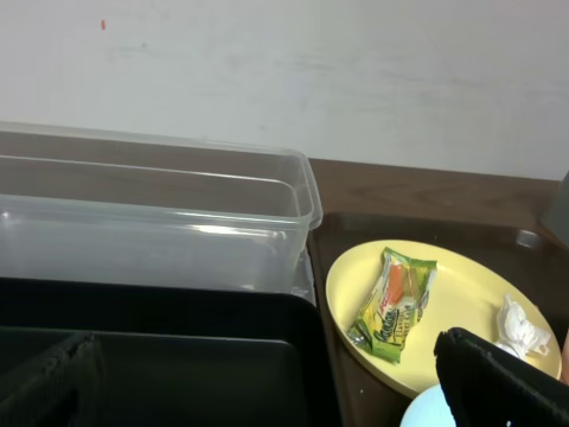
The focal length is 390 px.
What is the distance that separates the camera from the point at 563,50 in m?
0.567

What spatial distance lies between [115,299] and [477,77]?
0.570 m

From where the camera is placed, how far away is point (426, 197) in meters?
0.551

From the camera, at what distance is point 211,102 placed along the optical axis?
56.1cm

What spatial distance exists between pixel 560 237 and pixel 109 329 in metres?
0.523

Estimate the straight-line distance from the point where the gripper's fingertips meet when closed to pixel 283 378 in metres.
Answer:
0.193

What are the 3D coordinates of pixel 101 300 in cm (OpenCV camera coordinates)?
(-13.3, 6.3, 27.3)

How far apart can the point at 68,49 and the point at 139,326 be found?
16.76 inches

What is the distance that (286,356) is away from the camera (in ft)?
0.940

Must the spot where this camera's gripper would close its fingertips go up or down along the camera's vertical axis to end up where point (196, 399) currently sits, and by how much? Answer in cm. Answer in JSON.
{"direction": "down", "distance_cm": 8.6}

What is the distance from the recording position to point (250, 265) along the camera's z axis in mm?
286

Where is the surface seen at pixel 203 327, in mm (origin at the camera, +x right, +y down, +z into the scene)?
(-62, 86, 288)

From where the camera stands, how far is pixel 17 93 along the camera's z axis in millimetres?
531

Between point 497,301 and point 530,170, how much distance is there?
0.405 meters

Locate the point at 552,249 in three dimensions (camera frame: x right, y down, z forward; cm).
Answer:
(30.8, 4.1, 45.2)

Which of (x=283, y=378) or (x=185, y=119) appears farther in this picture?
(x=185, y=119)

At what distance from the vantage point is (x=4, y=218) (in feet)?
0.842

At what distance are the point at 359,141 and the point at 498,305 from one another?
33.1cm

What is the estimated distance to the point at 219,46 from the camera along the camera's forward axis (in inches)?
20.61

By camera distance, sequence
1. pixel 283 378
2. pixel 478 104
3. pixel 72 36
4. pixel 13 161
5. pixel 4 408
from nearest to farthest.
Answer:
pixel 4 408, pixel 283 378, pixel 13 161, pixel 72 36, pixel 478 104

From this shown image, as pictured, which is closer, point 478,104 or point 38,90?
point 38,90

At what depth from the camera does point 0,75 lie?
0.518m

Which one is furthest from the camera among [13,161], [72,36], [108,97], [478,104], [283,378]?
[478,104]

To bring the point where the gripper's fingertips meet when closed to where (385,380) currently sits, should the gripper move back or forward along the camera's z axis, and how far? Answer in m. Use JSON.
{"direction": "forward", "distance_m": 0.180}

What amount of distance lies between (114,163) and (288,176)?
167 millimetres

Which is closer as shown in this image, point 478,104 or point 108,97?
point 108,97

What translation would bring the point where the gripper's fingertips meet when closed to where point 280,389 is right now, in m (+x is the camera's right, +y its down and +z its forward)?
(0.002, 0.087, 0.168)
